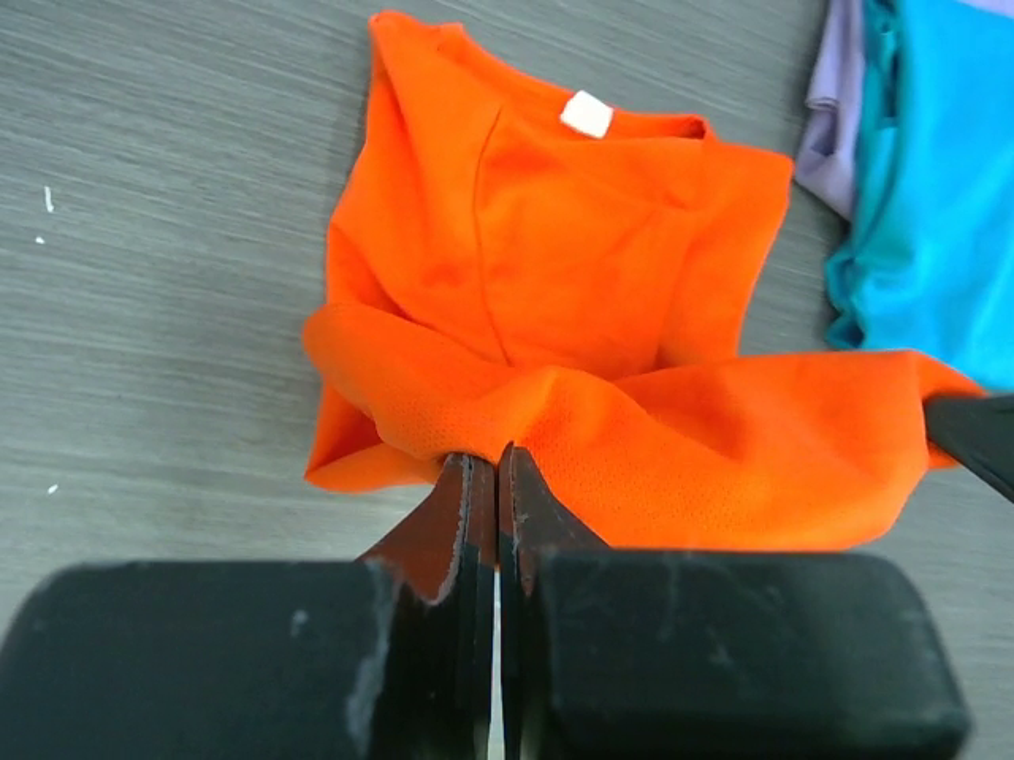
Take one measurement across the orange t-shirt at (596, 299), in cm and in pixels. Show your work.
Real size ≈ 26.1 cm
Endpoints: (328, 242), (965, 378)
Apparent size = √((965 − 328)² + (378 − 242)²) = 651 px
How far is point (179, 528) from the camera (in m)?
0.261
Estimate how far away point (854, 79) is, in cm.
37.4
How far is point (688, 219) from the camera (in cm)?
34.1
